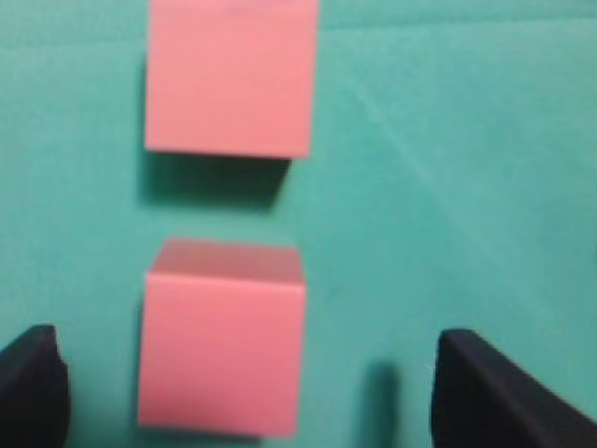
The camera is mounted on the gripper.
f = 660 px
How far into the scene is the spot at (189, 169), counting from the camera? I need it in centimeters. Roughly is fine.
15 cm
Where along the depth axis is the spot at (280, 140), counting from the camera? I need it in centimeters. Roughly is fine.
12 cm
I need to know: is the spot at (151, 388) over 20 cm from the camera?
nope
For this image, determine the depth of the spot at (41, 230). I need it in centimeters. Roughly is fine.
15 cm
